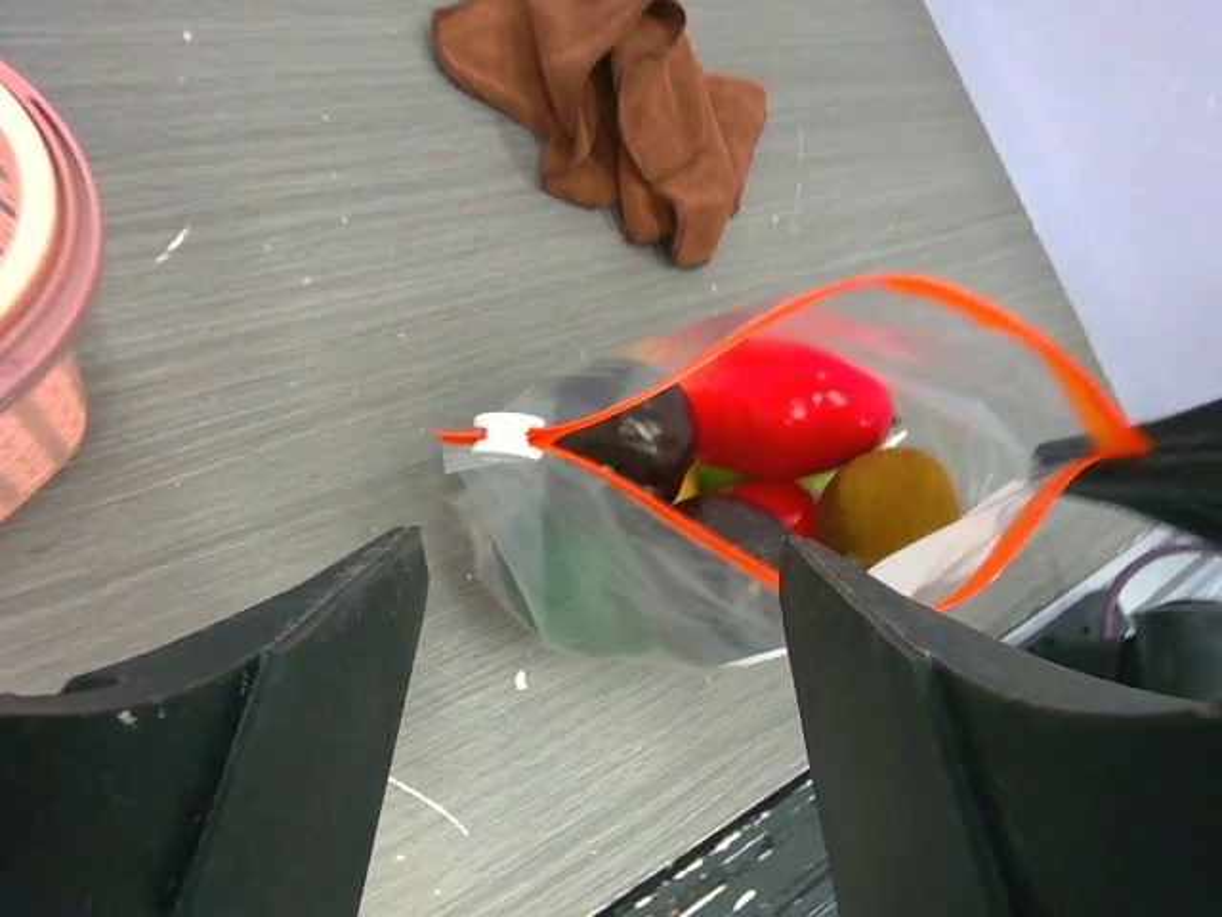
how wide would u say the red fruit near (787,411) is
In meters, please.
about 0.073 meters

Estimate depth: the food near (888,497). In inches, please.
about 10.9 inches

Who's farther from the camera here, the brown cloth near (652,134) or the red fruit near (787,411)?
the brown cloth

